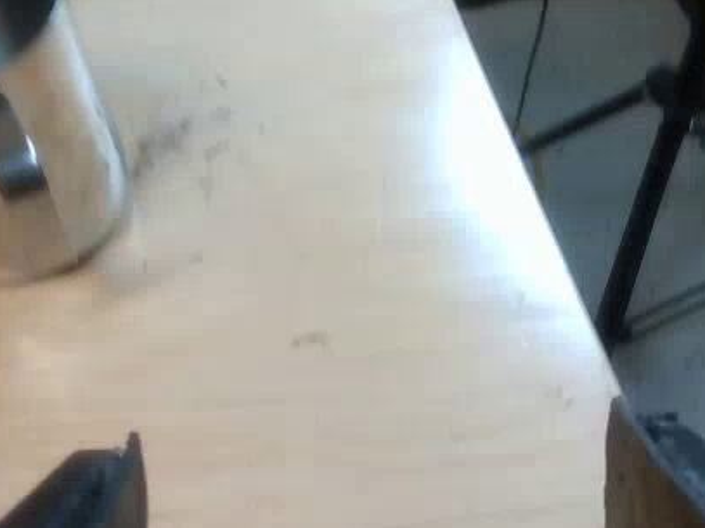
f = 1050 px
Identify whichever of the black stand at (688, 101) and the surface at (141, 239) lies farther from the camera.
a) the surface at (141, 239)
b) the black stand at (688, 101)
b)
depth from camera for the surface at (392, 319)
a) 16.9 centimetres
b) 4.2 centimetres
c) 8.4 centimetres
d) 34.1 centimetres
d)
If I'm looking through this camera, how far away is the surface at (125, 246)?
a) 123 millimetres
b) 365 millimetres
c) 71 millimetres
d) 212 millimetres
b)
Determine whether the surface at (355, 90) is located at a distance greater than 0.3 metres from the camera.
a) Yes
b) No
a)
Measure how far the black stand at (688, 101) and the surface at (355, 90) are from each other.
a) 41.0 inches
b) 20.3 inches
b)
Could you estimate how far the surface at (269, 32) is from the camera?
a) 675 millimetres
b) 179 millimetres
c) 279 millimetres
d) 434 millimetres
d)
